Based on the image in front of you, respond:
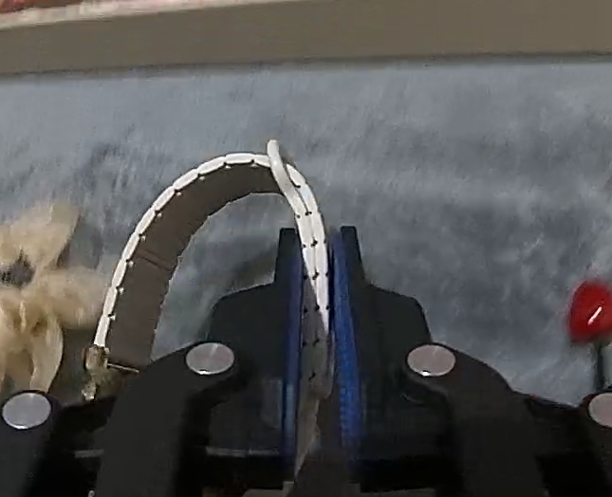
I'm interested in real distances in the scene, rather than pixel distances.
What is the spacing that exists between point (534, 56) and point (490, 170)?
0.166 ft

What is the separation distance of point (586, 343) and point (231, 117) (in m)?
0.137

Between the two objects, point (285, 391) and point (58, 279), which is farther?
point (58, 279)

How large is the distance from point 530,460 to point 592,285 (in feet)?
0.300

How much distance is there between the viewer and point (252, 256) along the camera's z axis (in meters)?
0.174

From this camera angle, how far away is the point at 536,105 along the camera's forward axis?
178mm

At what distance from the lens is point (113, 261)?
182 millimetres

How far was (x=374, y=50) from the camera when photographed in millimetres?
195

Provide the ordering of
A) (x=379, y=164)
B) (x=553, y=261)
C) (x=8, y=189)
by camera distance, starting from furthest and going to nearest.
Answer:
(x=8, y=189) > (x=379, y=164) > (x=553, y=261)

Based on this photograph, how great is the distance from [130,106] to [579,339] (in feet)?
0.572

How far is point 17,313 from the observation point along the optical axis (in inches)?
5.82

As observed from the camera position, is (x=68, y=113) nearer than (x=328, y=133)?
No

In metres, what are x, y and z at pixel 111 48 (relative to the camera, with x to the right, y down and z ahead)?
(-0.077, -0.076, 0.213)

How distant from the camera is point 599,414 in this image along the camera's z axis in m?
0.069

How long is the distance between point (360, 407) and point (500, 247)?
0.318ft

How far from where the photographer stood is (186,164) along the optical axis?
195mm

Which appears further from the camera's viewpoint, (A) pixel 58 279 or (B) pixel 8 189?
(B) pixel 8 189

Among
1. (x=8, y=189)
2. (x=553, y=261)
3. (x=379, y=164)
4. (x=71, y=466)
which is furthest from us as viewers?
(x=8, y=189)

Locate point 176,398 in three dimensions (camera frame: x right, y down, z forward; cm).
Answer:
(-1.7, 2.1, 7.5)

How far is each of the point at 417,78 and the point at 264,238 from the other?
0.076m

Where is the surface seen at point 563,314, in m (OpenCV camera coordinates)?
(0.068, 0.021, 0.148)

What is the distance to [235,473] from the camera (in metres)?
0.072

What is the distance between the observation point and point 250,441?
7.4cm
